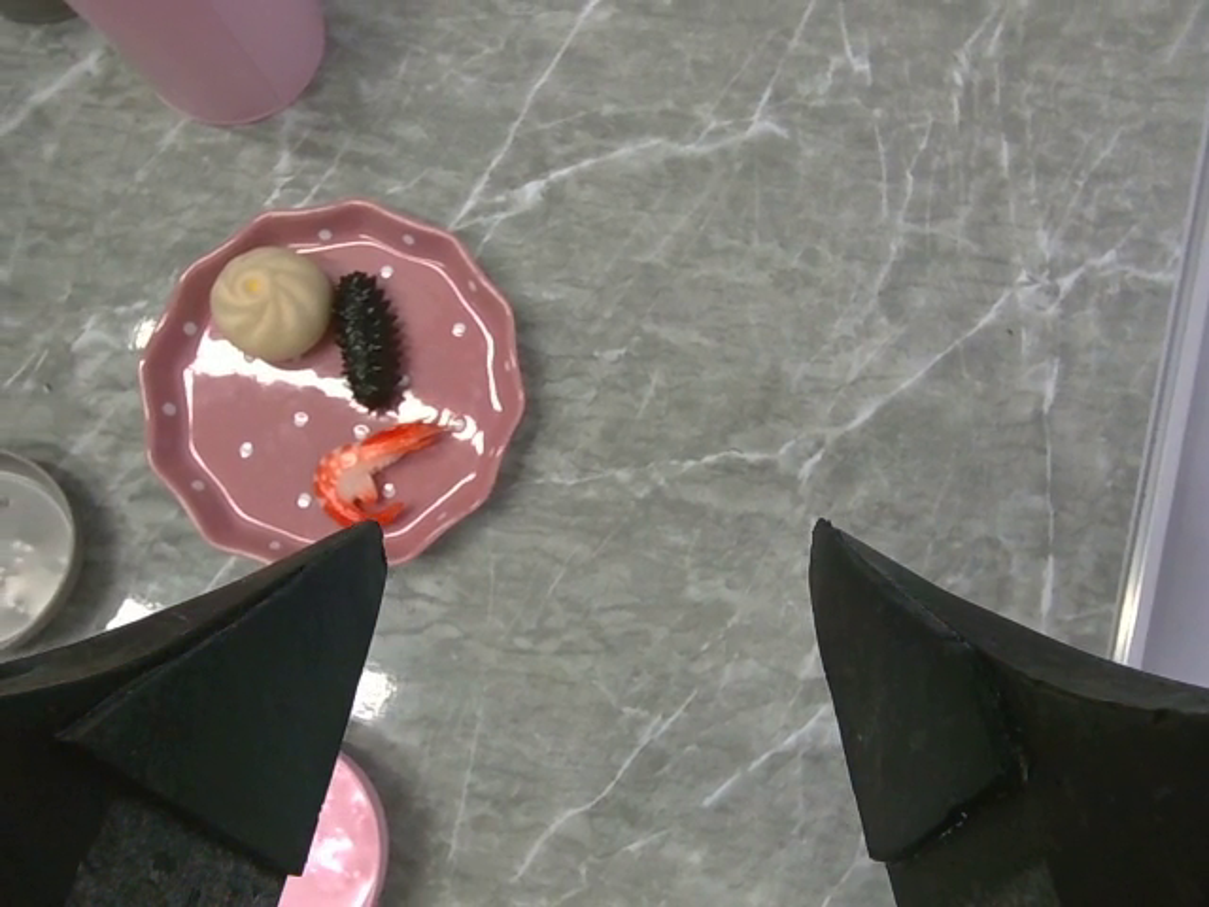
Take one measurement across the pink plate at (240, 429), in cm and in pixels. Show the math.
True size ≈ 19.4 cm
Edge pixels: (140, 381), (520, 381)
Apparent size = 520 - 140 = 380 px
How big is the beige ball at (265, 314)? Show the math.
True size ≈ 5.5 cm
Edge pixels: (247, 351), (296, 253)
Apparent size = √((296 - 247)² + (351 - 253)²) = 110 px
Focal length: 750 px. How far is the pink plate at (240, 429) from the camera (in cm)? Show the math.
Depth = focal length · true size / apparent size = 750 · 19.4 / 380 = 38.3 cm
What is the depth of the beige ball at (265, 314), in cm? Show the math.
Depth = focal length · true size / apparent size = 750 · 5.5 / 110 = 37.5 cm
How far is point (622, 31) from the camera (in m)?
0.432
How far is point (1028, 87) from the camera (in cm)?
43.3
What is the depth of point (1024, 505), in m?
0.403
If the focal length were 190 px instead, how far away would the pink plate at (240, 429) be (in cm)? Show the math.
Depth = focal length · true size / apparent size = 190 · 19.4 / 380 = 9.7 cm
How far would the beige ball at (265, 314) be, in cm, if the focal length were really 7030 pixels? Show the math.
Depth = focal length · true size / apparent size = 7030 · 5.5 / 110 = 351.5 cm
